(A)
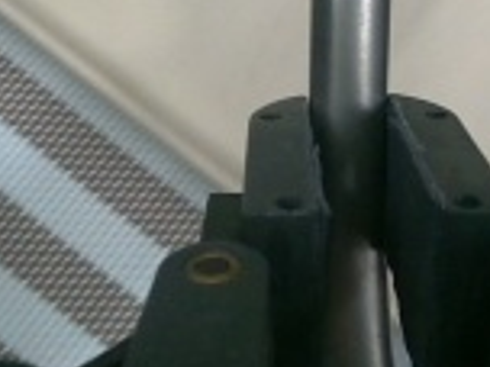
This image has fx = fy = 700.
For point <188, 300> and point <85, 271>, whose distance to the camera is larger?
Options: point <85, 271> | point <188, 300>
point <85, 271>
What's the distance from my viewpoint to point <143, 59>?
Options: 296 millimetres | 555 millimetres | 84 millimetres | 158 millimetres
158 millimetres
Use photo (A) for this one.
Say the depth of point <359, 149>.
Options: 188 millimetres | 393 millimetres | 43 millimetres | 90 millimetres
90 millimetres
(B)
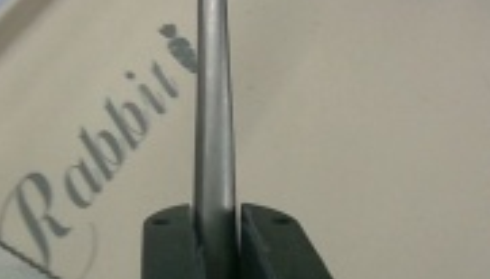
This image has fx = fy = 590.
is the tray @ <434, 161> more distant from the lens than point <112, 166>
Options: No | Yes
Yes
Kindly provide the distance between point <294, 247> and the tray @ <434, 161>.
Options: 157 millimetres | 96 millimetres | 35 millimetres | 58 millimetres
157 millimetres
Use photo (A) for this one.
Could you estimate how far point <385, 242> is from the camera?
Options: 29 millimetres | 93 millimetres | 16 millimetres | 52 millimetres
93 millimetres
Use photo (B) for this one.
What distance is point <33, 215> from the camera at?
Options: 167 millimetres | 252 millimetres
167 millimetres
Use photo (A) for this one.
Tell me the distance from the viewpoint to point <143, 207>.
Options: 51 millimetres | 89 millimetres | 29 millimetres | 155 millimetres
155 millimetres
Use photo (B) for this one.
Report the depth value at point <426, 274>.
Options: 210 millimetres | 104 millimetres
210 millimetres
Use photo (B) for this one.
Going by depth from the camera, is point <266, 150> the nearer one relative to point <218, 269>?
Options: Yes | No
No
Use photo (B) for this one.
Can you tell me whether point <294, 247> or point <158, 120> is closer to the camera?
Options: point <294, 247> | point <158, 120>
point <294, 247>
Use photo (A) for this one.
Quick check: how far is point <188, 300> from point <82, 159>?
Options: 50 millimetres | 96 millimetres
96 millimetres
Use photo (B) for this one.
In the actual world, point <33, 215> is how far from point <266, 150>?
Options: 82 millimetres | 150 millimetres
82 millimetres
